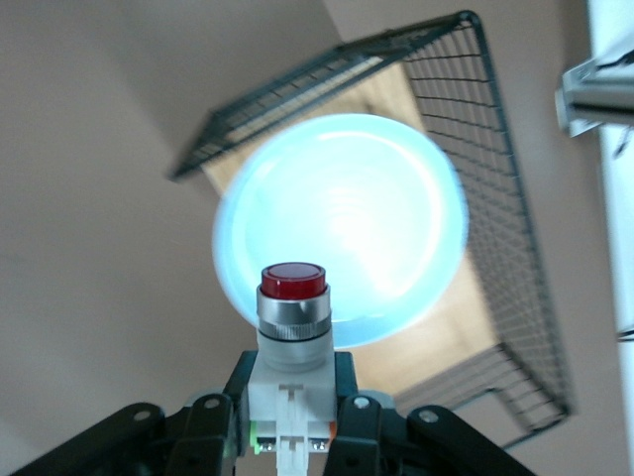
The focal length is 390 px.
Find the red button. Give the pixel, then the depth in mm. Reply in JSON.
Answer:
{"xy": [292, 317], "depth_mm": 128}

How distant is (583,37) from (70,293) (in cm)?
65.5

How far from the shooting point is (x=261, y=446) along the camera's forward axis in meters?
0.135

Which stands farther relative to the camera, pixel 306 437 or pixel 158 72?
pixel 158 72

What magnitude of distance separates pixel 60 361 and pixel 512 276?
2.009ft

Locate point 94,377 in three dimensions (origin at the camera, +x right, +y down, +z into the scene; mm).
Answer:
(-292, 175, 492)

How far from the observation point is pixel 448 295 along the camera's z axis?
33.4cm

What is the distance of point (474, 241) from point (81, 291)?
492 millimetres

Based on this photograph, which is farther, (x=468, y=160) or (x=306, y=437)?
(x=468, y=160)

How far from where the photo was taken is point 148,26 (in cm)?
35.5

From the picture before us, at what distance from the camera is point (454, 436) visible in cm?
10.0

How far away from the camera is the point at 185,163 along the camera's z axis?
8.06 inches

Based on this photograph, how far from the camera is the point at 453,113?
43.8 centimetres

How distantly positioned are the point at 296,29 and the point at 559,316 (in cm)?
56.0

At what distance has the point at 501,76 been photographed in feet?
1.415

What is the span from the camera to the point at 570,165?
49.3 cm

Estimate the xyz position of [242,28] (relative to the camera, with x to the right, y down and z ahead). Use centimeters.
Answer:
(-7.5, -20.7, 36.8)

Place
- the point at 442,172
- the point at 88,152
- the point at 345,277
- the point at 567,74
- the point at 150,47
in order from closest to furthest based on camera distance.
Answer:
the point at 442,172, the point at 345,277, the point at 150,47, the point at 88,152, the point at 567,74
